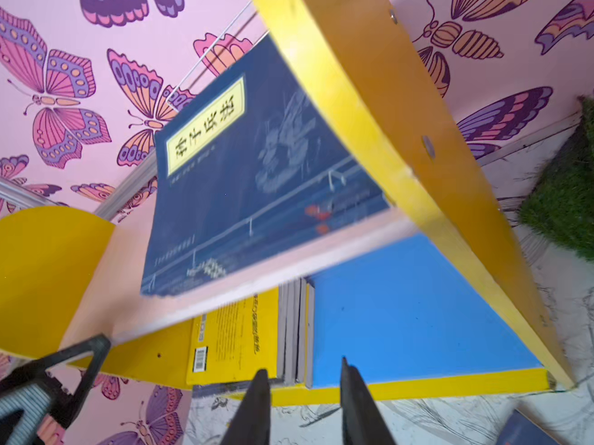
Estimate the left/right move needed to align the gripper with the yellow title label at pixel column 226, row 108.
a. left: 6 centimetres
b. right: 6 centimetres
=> a
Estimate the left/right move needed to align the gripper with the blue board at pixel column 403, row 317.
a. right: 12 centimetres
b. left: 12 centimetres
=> a
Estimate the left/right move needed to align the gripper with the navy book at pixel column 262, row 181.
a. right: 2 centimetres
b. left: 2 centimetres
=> b
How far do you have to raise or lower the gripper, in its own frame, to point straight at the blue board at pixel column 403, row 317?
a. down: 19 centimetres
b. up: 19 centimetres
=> a
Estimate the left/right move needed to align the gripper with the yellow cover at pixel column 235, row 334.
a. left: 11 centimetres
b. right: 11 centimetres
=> a
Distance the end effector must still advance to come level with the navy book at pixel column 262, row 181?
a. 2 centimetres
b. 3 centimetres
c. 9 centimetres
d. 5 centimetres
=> c
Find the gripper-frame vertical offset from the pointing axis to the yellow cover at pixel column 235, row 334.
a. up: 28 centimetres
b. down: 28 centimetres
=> b
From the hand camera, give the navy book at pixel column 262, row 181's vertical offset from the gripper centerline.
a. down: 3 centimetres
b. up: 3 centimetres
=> b
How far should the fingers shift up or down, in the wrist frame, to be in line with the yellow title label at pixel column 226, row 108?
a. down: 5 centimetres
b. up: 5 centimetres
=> b
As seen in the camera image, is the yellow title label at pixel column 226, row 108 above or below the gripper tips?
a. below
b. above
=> b
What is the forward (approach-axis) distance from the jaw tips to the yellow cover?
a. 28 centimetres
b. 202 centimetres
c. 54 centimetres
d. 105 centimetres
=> a
